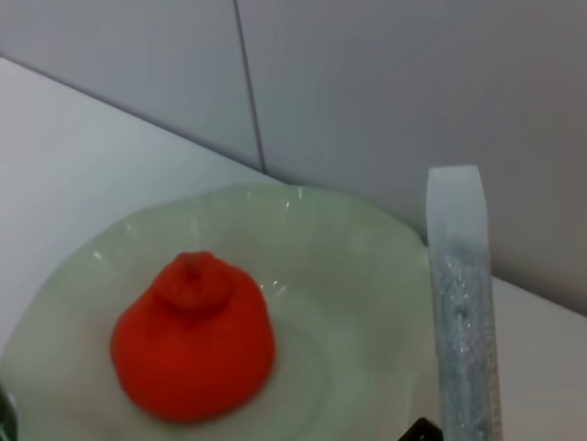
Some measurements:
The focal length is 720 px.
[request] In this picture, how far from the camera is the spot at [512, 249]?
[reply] 421 millimeters
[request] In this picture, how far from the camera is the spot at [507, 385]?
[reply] 371 millimeters
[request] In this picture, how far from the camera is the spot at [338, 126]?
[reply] 467 millimeters
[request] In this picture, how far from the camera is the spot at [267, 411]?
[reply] 371 millimeters
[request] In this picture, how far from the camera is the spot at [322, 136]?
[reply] 484 millimeters
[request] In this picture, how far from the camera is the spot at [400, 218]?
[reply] 474 millimeters
